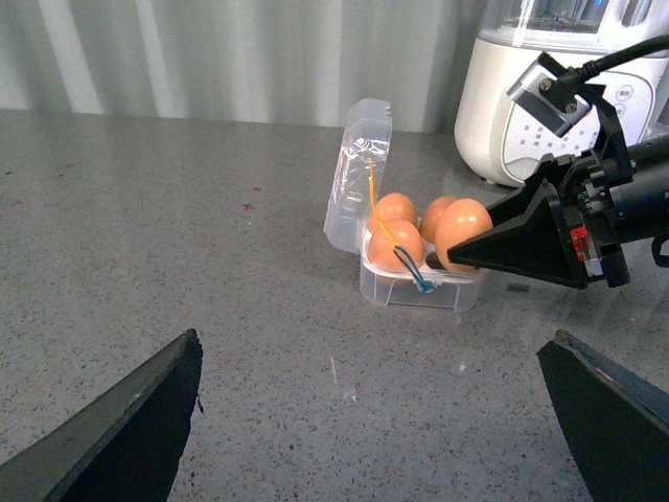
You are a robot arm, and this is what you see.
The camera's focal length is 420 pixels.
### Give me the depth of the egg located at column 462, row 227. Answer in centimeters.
around 28.4 cm

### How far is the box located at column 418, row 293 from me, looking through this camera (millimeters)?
around 315 mm

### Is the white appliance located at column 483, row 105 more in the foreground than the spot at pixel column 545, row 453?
no

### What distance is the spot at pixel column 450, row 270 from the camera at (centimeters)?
around 30.5 cm

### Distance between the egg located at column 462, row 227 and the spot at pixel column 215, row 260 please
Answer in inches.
around 8.3 in

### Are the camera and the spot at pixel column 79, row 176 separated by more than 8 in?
yes

